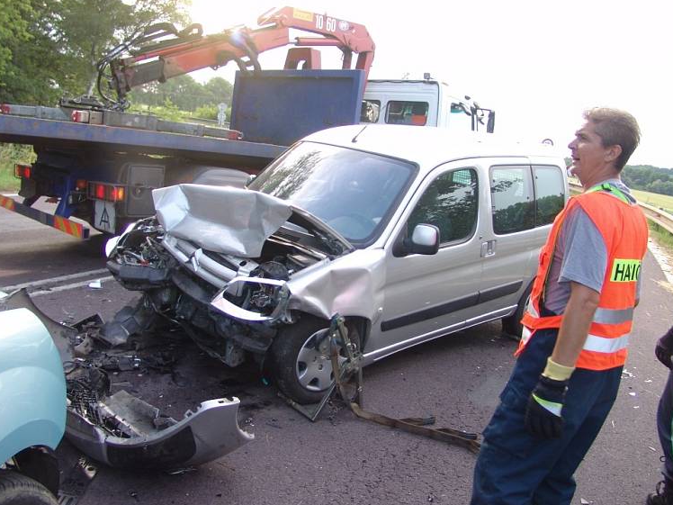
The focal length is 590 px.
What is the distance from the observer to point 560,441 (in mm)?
2435

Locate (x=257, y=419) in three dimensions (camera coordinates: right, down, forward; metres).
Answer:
(-0.50, 1.05, 3.72)

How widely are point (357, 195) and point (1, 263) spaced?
14.5ft

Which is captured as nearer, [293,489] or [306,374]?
[293,489]

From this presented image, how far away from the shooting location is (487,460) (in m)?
2.52

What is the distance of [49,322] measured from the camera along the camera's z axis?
322 centimetres

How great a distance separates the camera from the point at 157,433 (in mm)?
2830

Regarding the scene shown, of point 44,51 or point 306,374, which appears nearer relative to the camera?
point 306,374

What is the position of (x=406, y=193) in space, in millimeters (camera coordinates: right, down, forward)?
(513, -430, 4325)

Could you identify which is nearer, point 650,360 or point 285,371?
point 285,371

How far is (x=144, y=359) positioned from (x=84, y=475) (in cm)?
117

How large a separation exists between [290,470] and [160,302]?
56.1 inches

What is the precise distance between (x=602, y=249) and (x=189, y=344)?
120 inches

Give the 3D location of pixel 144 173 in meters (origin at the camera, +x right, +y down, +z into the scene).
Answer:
(-2.26, -0.93, 6.93)

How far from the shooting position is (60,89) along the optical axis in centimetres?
2823

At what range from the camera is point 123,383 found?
3.74 meters

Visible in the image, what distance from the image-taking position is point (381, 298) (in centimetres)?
410

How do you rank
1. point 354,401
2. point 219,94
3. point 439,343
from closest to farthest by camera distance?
point 354,401
point 439,343
point 219,94

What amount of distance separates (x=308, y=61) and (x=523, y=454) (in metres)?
8.73

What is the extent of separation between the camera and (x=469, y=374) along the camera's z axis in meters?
4.95

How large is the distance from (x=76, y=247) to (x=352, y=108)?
4.20 m

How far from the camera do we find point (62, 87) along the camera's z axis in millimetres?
28445

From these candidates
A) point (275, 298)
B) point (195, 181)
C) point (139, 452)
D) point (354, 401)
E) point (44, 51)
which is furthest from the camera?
point (44, 51)
